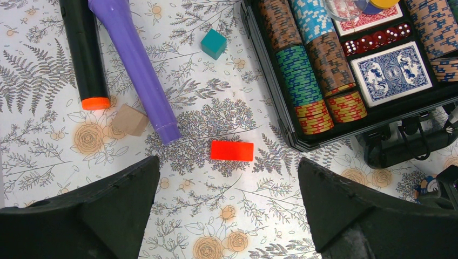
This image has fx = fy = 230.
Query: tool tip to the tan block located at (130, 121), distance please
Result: 18.5 cm.
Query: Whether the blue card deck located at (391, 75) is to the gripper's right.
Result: Yes.
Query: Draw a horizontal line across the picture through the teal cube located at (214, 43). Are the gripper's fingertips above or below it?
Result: Below.
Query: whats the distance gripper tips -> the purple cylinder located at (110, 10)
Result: 26.1 cm.
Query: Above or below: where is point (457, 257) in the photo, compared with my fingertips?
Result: Below.
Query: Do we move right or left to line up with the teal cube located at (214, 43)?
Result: Left.
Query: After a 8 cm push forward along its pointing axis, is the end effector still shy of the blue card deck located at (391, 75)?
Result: Yes.
